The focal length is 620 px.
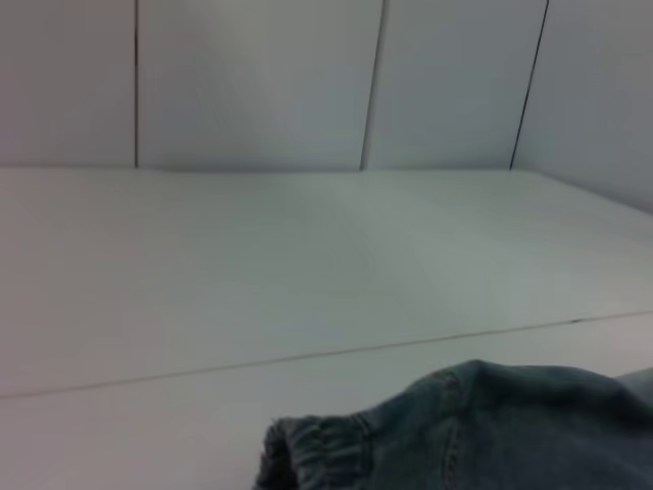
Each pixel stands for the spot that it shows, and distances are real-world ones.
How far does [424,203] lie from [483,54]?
0.375 meters

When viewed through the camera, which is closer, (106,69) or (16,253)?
(16,253)

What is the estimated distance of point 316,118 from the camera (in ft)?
3.473

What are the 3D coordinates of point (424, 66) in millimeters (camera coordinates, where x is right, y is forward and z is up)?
(188, 1118, 325)

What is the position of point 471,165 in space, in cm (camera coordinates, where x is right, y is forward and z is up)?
(30.7, 125.7, 16.7)

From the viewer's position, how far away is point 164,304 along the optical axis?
544mm

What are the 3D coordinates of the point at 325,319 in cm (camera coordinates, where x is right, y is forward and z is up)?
(0.6, 55.5, -6.3)

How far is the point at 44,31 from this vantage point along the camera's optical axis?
0.846m

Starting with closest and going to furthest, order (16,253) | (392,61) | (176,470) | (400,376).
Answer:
(176,470) < (400,376) < (16,253) < (392,61)

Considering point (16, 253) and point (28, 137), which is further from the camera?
point (28, 137)

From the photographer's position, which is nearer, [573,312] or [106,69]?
[573,312]

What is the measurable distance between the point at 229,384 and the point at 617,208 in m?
0.876

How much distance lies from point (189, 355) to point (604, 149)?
950mm

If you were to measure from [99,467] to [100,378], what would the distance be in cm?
9.0

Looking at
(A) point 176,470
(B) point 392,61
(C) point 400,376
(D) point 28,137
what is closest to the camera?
(A) point 176,470

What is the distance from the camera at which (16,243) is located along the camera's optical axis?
2.099 ft

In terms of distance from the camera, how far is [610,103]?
1125 millimetres

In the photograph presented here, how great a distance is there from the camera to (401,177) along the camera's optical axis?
112.7 centimetres

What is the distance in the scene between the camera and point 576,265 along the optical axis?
2.534 feet

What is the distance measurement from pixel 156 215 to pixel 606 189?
0.820 meters

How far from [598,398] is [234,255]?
39.6 cm

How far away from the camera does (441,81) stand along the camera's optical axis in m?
1.144

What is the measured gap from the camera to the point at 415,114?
3.761ft
